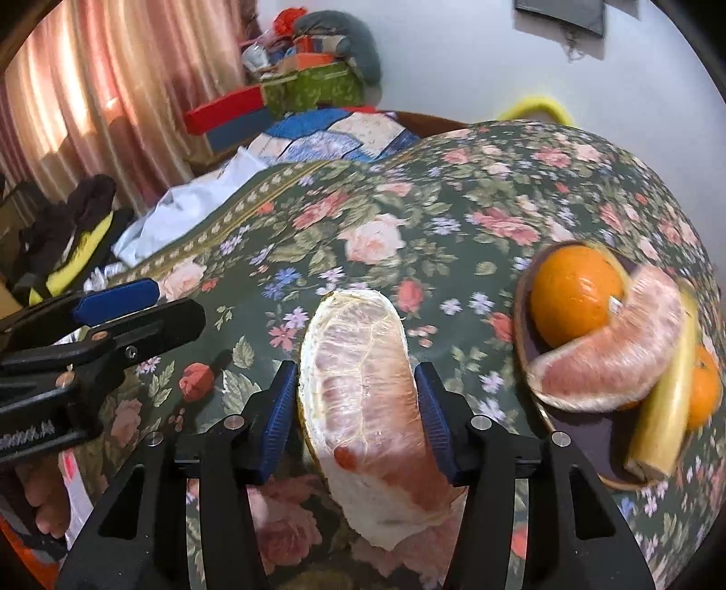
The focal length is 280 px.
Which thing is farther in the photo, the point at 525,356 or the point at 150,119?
the point at 150,119

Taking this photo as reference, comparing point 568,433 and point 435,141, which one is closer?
point 568,433

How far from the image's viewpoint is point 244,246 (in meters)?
0.246

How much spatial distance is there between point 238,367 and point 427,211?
0.589 feet

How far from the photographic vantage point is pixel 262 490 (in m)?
0.103

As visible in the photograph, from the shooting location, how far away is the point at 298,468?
4.40 inches

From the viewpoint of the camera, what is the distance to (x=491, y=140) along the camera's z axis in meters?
0.397

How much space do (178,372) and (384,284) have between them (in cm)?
13.8

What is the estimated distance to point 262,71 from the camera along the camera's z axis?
110.7cm

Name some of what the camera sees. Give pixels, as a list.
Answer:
- plate (585, 449)

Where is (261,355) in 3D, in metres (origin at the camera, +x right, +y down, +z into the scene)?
(-0.050, 0.029, 0.144)

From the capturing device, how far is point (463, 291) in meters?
0.166

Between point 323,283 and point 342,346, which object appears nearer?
point 342,346

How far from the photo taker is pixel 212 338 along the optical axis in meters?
0.150

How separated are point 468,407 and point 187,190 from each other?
0.681 m

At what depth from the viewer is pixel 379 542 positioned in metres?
0.078

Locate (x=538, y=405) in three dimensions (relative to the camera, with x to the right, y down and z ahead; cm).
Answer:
(9.1, 5.1, 11.1)

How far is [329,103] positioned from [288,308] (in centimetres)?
110.7
